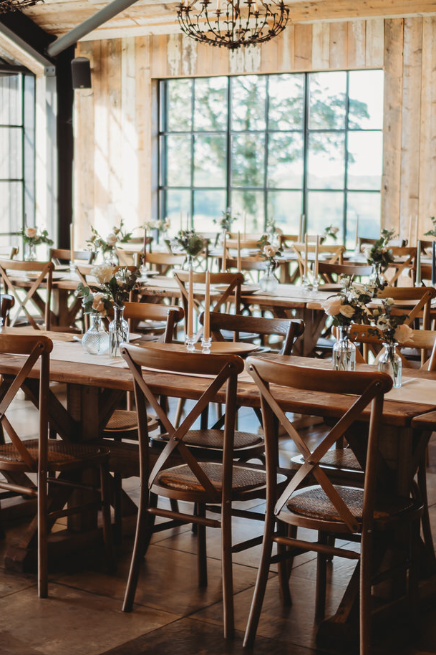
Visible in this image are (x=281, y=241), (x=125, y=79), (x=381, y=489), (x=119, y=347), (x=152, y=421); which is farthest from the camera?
(x=125, y=79)

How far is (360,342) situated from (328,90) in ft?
26.2

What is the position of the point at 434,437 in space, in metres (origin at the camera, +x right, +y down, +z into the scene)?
(1.38, 0.70, 7.37)

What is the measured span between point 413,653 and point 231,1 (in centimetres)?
655

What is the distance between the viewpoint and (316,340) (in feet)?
26.9

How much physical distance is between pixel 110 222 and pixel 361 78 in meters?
3.43

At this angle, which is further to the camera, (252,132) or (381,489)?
(252,132)

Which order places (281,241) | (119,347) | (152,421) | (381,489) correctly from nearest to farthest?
1. (381,489)
2. (119,347)
3. (152,421)
4. (281,241)

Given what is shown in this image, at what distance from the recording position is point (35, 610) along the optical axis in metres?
4.17

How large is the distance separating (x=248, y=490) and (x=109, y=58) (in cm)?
995

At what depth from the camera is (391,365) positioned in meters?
4.46

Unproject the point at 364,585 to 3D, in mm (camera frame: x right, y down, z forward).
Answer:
(460, 812, 3607)

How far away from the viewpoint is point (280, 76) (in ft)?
40.3

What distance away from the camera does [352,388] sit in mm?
3547

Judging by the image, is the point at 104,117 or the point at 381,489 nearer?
the point at 381,489

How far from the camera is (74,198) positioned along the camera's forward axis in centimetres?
1354

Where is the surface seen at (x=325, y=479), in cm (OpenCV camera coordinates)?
(34, 49, 367)

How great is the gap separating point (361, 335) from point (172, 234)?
8.29 metres

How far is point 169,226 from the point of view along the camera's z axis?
11901 millimetres

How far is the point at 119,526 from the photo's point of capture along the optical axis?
4.96 m

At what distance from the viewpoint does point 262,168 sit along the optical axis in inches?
493

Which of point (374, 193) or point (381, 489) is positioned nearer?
point (381, 489)

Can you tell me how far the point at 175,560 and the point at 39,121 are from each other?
30.8 ft
